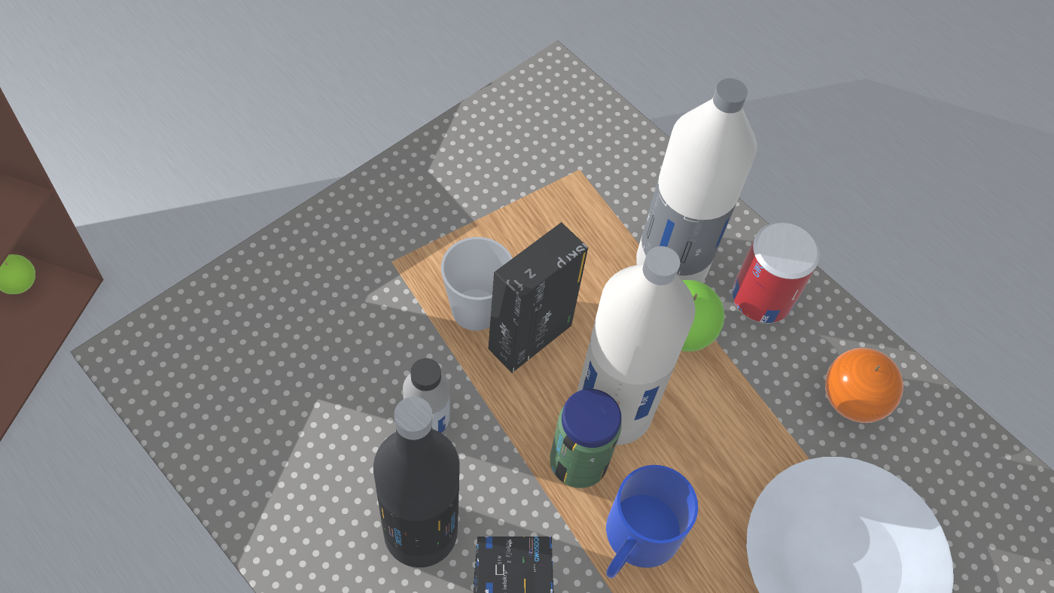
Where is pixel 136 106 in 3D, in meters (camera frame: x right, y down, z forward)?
(-0.868, -0.423, 2.406)

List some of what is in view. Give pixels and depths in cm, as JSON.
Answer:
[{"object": "bottle", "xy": [639, 338], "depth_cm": 97.1}, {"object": "mug", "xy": [652, 515], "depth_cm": 113.5}]

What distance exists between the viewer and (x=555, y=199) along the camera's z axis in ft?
4.38

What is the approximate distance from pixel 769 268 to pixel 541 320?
25.5cm

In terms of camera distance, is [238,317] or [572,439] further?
[238,317]

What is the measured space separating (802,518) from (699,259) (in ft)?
0.99

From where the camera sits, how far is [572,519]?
3.714ft

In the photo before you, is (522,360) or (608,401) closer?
(608,401)

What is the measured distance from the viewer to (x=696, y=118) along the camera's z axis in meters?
1.07

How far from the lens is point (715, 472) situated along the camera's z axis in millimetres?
1168

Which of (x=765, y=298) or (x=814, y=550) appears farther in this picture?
(x=765, y=298)

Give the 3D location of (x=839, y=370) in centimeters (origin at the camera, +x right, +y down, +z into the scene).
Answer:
(33.9, 8.0, 117.2)

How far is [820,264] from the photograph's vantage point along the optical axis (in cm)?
231.6

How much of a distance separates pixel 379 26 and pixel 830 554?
1832 millimetres

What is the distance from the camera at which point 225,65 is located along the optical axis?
2.48 metres

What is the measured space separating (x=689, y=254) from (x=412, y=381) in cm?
34.9

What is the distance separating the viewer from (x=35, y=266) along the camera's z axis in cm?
218.2

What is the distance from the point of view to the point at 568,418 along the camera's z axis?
3.450 ft
